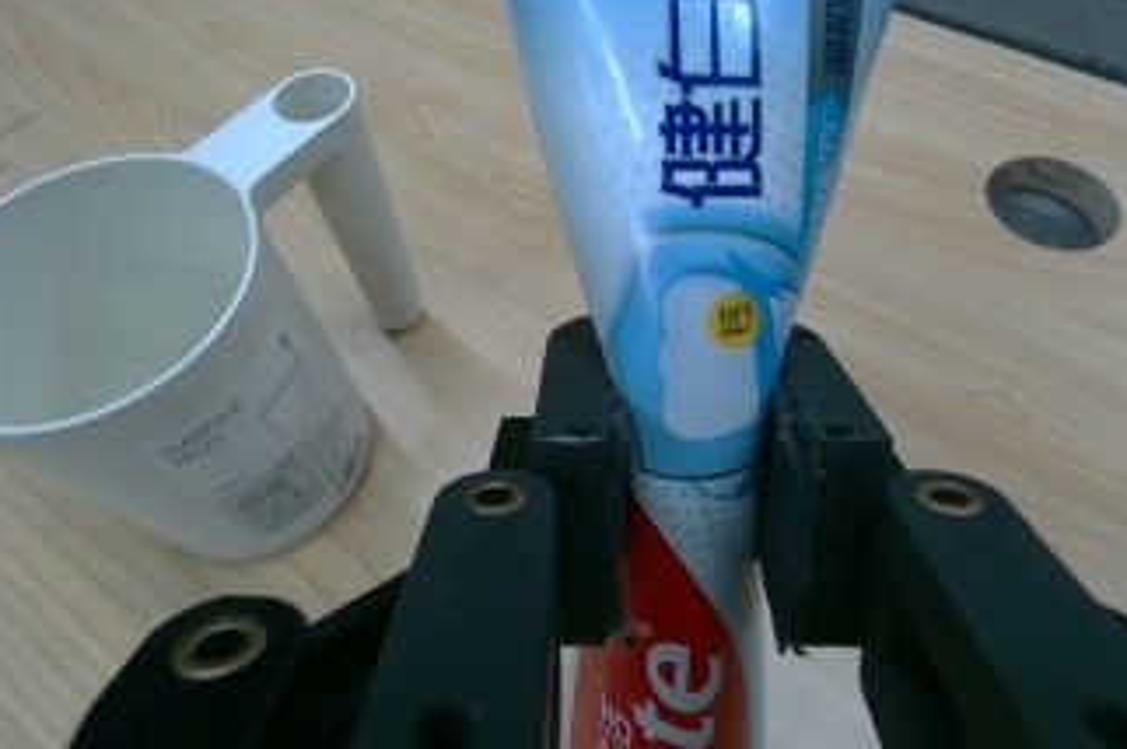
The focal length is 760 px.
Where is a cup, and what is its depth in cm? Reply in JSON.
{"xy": [113, 344], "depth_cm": 20.6}
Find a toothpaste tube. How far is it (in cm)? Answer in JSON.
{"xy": [701, 15], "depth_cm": 7.3}
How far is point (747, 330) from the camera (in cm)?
7.9
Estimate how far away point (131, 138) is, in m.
0.333
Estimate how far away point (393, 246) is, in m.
0.236
